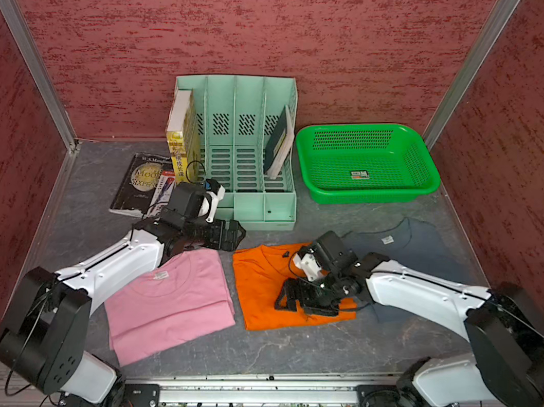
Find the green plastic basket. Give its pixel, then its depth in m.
(338, 164), 1.171 m
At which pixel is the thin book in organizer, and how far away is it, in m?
(279, 146), 1.031 m
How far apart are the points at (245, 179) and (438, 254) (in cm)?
56.1
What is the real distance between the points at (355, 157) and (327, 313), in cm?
56.2
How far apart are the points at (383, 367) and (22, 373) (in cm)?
70.7
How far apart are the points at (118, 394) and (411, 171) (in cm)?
96.1
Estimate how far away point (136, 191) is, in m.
1.08
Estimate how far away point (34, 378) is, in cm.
43.3
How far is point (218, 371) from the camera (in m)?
0.80
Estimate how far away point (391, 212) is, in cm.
106.7
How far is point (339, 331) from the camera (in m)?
0.85
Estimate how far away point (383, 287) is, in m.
0.60
